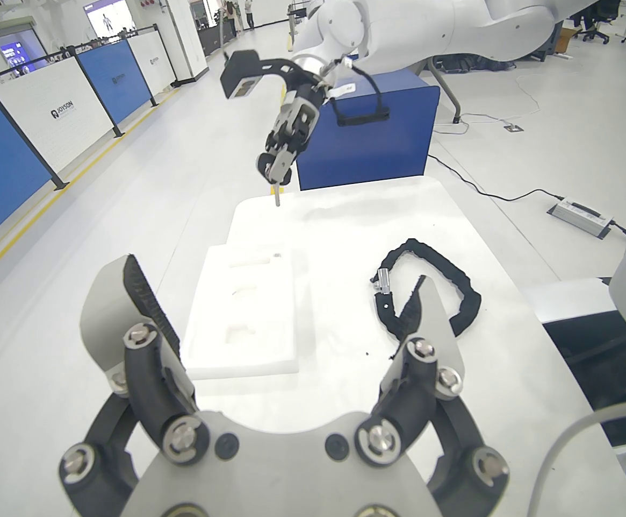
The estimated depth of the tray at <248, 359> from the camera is 40.3 centimetres.
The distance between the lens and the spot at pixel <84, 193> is 236.3 centimetres.
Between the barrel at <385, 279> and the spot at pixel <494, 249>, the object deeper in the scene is the spot at pixel <494, 249>.
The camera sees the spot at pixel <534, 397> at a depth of 36.2 centimetres.
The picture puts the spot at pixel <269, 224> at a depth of 71.0 centimetres.
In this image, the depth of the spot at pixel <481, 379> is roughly 38.7 centimetres.
